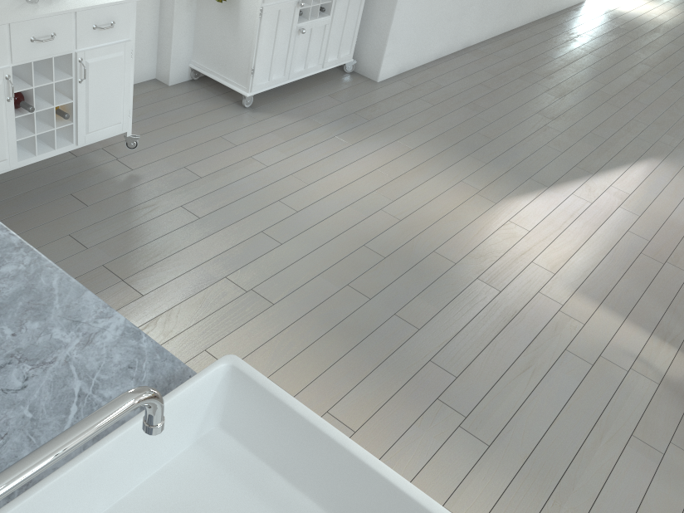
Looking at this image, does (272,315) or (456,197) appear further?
(456,197)

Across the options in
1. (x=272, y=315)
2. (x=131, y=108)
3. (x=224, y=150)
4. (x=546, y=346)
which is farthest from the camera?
(x=224, y=150)

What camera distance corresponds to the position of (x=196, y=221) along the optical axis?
11.6 feet

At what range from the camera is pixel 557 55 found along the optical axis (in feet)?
21.9

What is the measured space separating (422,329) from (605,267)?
4.18ft

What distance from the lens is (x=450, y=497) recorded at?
2534 mm

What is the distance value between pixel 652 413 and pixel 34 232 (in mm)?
2742

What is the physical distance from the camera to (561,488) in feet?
8.75

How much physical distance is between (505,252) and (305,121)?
1557 millimetres

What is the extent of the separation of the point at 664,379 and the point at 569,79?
3590 mm

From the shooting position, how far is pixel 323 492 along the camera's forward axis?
53.4 inches

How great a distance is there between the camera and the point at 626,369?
3.28 metres

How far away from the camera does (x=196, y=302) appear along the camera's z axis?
3.06 m

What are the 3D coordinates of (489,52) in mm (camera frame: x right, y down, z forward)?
(1266, -1755, 6369)

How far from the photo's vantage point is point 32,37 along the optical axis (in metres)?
2.90

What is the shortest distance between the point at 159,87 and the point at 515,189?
229 centimetres

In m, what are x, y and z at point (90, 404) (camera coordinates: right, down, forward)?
(-0.46, 0.27, 1.33)

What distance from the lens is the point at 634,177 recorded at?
193 inches

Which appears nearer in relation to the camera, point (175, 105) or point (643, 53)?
point (175, 105)

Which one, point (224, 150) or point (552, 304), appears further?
point (224, 150)

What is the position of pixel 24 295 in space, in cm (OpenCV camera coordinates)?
(-67, 8, 152)

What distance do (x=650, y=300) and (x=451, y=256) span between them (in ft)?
3.33

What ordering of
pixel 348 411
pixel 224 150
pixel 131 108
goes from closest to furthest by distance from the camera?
pixel 348 411 → pixel 131 108 → pixel 224 150
